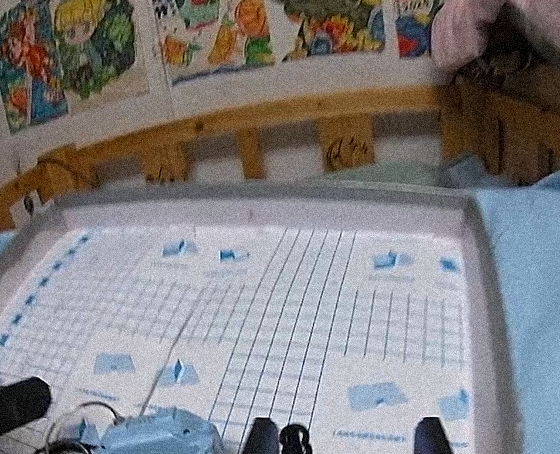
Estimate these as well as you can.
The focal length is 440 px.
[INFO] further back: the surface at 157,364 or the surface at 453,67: the surface at 453,67
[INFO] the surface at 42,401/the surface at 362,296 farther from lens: the surface at 362,296
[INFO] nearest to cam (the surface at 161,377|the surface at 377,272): the surface at 161,377
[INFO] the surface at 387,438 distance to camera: 0.17 meters
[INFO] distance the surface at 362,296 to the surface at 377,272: 0.02 meters
